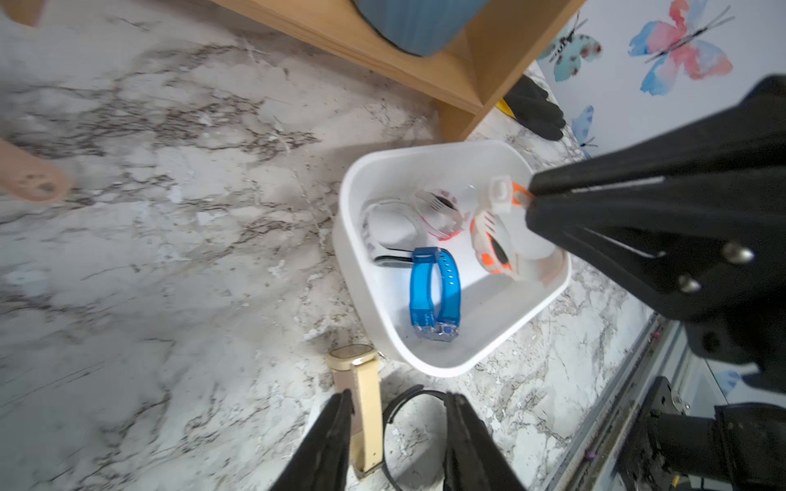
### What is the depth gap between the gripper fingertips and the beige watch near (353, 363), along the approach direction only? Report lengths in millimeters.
67 mm.

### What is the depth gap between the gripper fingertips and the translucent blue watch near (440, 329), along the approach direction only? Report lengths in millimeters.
108 mm.

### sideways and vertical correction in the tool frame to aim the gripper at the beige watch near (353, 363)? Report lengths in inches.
1.1 in to the left, then 2.2 in down.

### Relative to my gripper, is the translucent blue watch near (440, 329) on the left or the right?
Right.

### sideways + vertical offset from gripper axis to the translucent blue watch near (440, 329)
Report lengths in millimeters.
35 mm to the right, then 65 mm down.

